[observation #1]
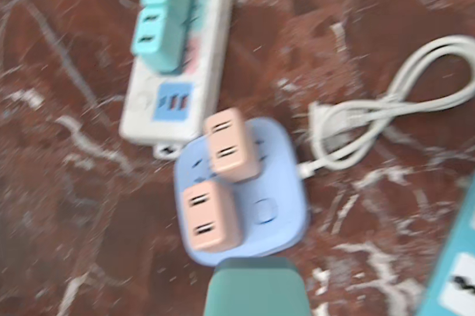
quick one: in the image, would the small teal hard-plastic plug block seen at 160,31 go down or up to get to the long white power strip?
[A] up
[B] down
B
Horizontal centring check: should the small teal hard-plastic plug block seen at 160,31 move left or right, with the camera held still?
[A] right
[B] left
A
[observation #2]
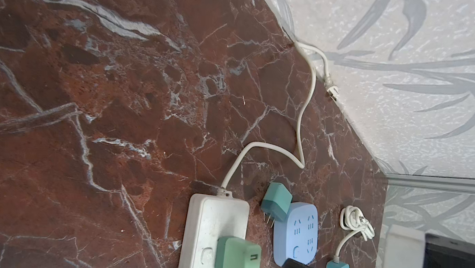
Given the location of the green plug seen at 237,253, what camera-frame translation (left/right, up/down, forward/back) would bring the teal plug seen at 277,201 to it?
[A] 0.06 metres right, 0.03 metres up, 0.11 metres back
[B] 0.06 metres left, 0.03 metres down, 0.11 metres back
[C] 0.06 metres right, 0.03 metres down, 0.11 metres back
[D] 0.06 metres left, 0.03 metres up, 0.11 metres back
B
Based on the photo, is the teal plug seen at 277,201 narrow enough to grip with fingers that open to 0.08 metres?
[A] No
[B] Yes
B
